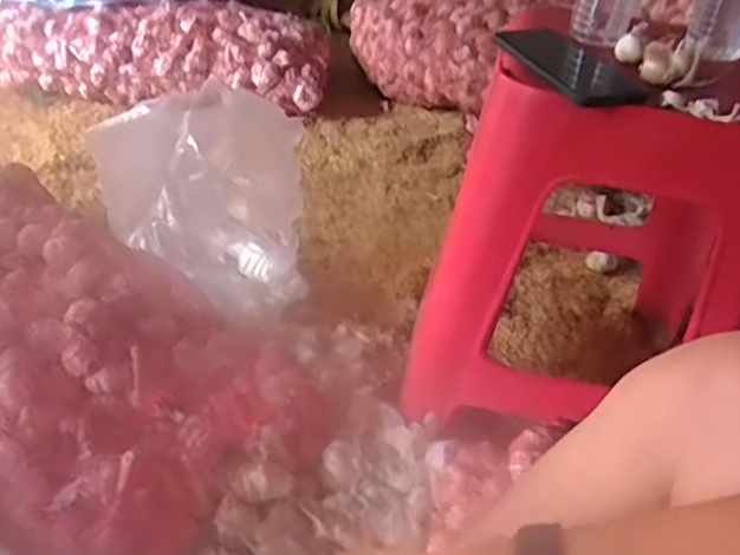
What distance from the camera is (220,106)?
39.35 inches

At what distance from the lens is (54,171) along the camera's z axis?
1.397 m

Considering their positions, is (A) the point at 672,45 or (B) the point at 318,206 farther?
(B) the point at 318,206

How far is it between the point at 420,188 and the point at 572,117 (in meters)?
0.812

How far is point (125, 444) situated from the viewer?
2.560ft

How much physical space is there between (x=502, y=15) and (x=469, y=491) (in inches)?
48.13

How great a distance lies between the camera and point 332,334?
100.5 centimetres

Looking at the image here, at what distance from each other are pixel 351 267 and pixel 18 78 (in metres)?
0.978

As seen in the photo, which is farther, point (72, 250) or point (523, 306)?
point (523, 306)

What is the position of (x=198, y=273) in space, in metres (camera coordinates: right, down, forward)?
(-0.244, -0.006, 1.017)

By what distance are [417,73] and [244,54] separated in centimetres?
40.5

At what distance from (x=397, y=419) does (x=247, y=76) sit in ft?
3.465

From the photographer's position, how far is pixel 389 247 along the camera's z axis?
4.315 feet

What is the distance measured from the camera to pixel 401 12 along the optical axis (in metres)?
1.787

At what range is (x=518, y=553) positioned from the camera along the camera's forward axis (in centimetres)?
39.2

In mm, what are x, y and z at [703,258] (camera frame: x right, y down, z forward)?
(460, -27, 988)

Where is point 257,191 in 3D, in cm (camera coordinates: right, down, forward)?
(-16.2, -12.3, 102.9)

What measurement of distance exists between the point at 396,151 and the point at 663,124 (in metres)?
0.954

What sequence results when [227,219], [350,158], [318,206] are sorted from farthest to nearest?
1. [350,158]
2. [318,206]
3. [227,219]

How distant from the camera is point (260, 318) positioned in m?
0.962

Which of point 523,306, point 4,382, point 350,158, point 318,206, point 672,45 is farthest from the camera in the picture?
point 350,158

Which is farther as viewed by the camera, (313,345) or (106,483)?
(313,345)

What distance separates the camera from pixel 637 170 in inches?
26.79
